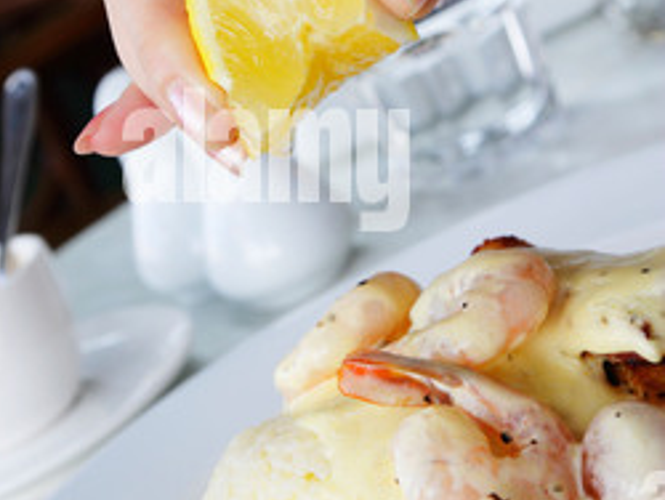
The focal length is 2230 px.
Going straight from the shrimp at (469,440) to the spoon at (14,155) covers 31.1 cm.
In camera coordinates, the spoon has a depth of 77.4 cm.
